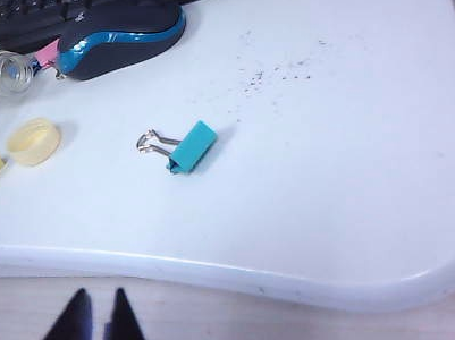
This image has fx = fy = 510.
[request] Using column numbers that increase to the right, is the column of the teal clip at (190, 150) the bigger number compared with the blue mouse?
[reply] yes
[request] To tow the teal clip farther from the blue mouse, which way should the robot drag it, left or right?
[reply] right
[request] Would a line sliding down from the top of the photo reach the teal clip before the blue mouse?
[reply] no
[request] Suppose the wrist-camera picture is spun 180 degrees. Of the blue mouse or the teal clip, which ends up closer to the image's bottom?
[reply] the blue mouse
